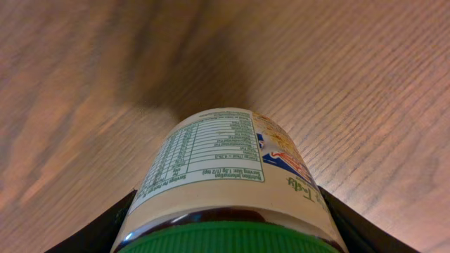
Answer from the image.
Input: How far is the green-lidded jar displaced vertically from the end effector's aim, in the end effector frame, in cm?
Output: up by 3.3
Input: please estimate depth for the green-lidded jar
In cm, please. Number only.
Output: 5.4
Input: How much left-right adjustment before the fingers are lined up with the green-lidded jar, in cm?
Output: right by 0.2
